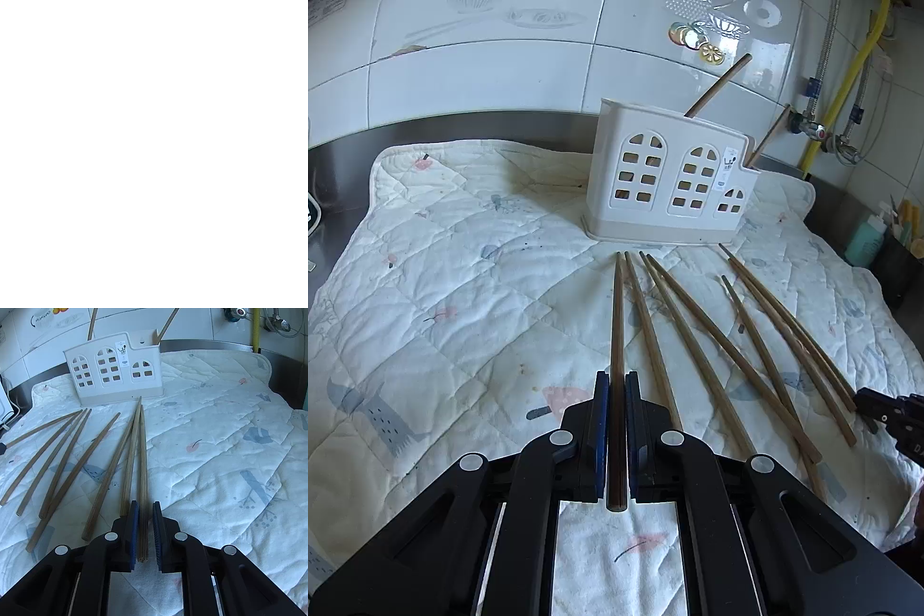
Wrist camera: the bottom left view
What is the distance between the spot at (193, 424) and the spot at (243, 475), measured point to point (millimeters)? Somewhere around 106 millimeters.
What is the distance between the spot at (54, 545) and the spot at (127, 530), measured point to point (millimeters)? Somewhere around 85 millimeters.
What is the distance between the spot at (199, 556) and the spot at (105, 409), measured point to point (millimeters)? Somewhere around 293 millimeters.
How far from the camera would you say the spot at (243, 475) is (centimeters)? That's 14.1 centimeters.
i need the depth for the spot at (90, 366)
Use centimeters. Estimated at 25.8 centimeters.
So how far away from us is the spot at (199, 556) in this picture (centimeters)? Around 6.1 centimeters.
